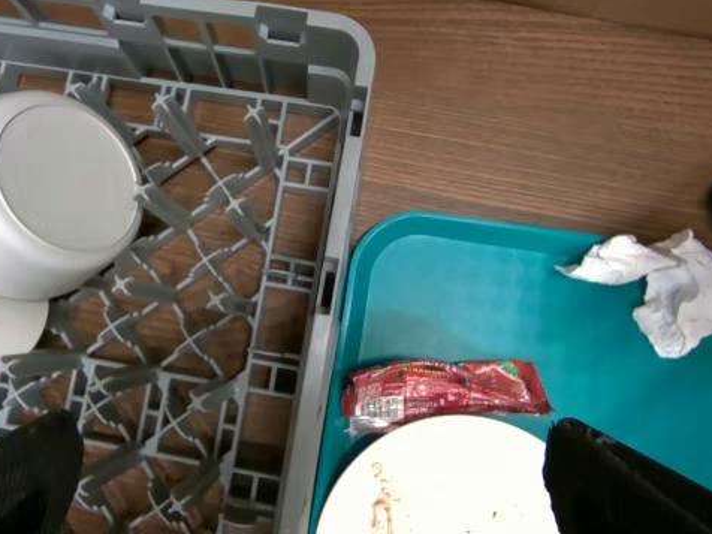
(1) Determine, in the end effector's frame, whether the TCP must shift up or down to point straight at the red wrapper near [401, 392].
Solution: down
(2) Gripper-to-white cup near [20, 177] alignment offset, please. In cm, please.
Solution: left: 14.4cm, up: 0.7cm
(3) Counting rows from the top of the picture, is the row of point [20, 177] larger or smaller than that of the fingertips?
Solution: smaller
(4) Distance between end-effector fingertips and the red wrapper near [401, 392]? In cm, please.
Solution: about 22.9cm
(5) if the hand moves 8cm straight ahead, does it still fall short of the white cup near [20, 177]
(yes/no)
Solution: yes
